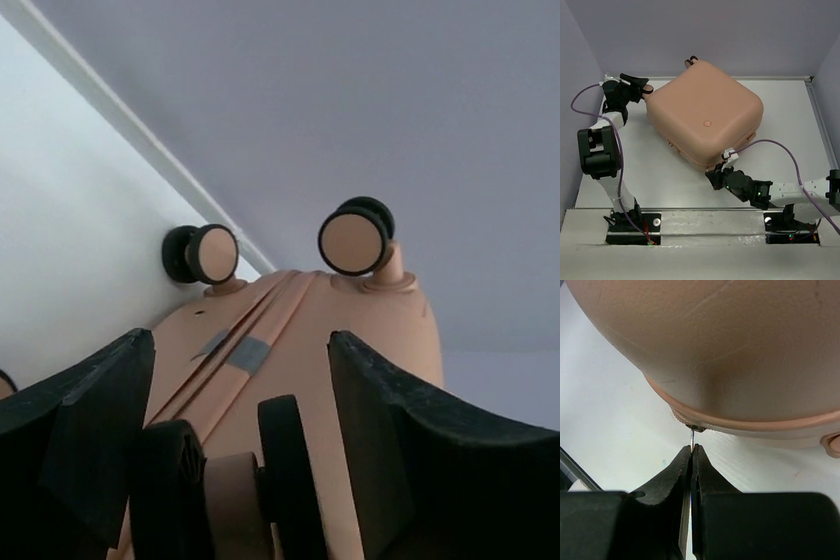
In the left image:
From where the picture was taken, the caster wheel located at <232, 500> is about 11 cm away.
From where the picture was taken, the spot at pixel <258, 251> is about 61 cm away.
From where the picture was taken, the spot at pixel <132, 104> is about 39 cm away.
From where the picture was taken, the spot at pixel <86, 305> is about 32 cm away.
